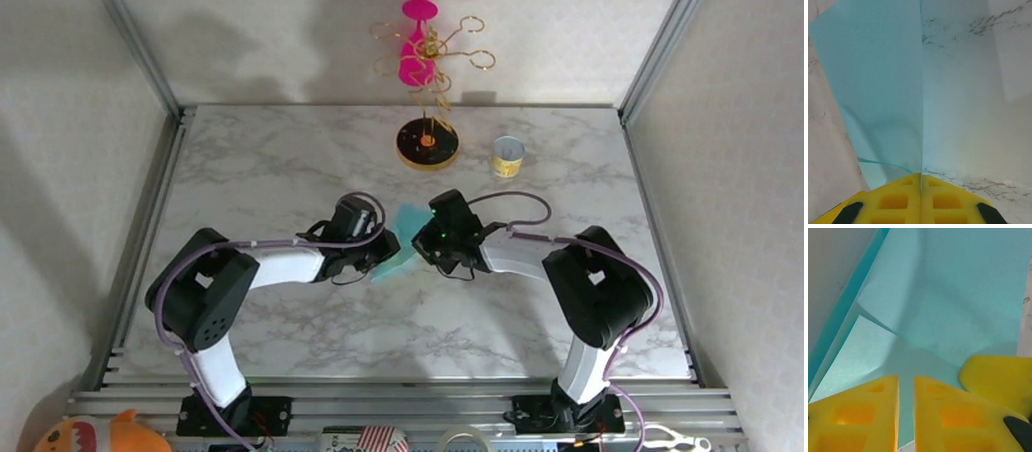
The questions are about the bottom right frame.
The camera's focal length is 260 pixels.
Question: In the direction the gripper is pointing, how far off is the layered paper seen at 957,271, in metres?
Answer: 0.072 m

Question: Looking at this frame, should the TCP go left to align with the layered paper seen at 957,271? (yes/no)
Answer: no

